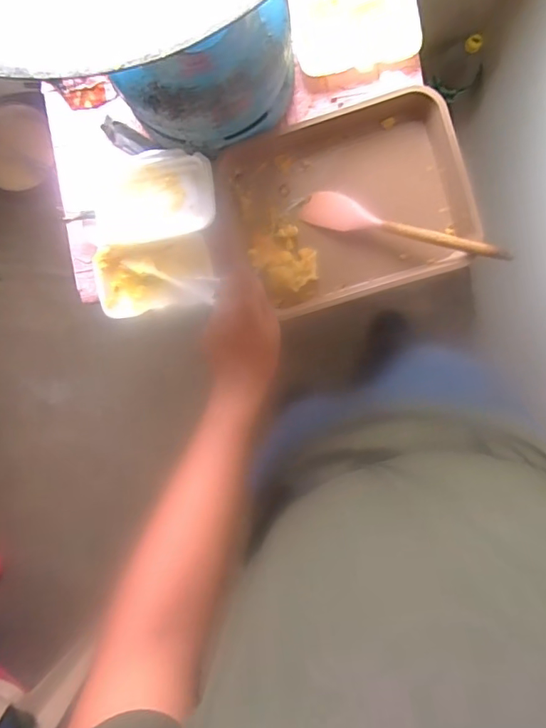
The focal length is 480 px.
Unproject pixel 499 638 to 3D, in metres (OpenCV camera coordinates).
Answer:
(0.099, 0.120, 0.215)

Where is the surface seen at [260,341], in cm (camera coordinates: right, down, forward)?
(-1.4, -2.4, 52.2)

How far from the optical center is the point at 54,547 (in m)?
1.76

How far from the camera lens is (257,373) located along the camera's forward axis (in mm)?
514

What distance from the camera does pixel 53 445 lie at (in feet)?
5.31

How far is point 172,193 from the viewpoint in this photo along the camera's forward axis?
75.4 centimetres

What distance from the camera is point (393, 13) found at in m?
0.77

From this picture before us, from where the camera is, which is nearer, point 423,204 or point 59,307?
point 423,204

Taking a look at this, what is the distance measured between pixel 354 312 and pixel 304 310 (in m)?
0.77

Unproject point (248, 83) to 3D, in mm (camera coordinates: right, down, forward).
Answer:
(-33, -370, 627)

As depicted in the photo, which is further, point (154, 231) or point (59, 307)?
point (59, 307)

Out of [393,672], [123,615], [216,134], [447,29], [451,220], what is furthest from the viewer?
[447,29]

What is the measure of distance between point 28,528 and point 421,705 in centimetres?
184.5

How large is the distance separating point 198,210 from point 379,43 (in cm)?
39.7

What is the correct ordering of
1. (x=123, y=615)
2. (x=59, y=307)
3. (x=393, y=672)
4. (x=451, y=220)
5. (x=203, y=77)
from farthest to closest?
1. (x=59, y=307)
2. (x=451, y=220)
3. (x=203, y=77)
4. (x=123, y=615)
5. (x=393, y=672)

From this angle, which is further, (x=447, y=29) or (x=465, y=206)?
(x=447, y=29)

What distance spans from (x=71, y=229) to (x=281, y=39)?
1.444ft

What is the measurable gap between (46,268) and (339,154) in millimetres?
1219

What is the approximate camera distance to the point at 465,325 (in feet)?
4.79

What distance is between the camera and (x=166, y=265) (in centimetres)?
78.1

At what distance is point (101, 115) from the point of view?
0.82 metres

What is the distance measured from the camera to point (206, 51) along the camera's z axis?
58.7 centimetres

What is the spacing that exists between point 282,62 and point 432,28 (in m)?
0.85
